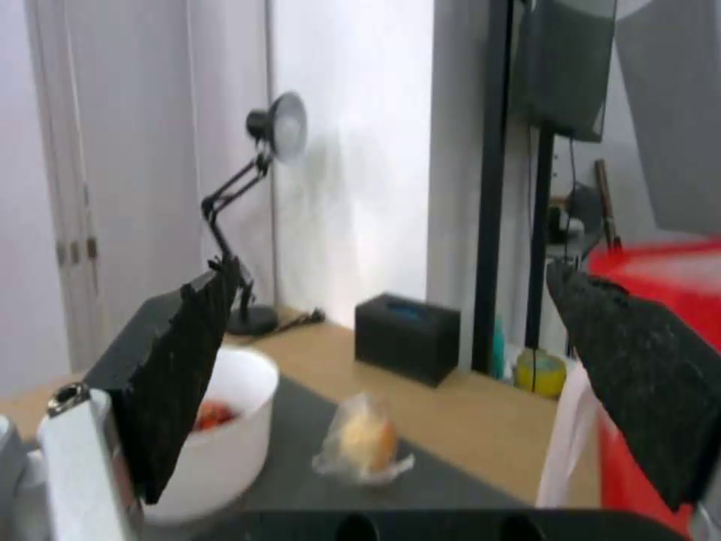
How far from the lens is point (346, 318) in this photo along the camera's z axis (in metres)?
1.01

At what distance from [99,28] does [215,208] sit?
48.0 centimetres

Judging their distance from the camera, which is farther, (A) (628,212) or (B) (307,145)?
(A) (628,212)

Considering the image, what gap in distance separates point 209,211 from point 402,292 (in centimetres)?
55.6

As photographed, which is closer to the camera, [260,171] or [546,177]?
[260,171]

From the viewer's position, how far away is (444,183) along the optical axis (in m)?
0.85

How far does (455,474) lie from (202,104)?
1156 millimetres

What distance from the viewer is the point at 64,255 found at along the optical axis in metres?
0.95

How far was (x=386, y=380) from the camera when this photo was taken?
2.507 feet

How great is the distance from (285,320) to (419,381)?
1.478 ft

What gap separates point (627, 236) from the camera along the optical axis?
242.6cm

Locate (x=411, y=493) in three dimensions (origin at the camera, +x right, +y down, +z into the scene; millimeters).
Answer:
(72, 232, 509)

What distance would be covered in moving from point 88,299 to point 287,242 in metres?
0.56

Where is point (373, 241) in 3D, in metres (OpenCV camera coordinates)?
(0.032, -0.058, 0.918)

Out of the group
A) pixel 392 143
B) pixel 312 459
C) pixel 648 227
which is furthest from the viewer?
pixel 648 227

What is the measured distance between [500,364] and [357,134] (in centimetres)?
61.4

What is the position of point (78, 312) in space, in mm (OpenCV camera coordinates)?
(-774, 83, 993)

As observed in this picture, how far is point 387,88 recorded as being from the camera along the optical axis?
82.8 cm

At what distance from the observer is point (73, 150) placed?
0.95 metres

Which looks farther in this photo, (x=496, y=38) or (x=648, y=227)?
(x=648, y=227)

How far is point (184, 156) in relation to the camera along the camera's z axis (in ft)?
4.05

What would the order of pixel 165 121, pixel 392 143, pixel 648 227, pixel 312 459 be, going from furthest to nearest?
pixel 648 227 > pixel 165 121 > pixel 392 143 > pixel 312 459

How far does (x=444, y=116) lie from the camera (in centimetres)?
81.6
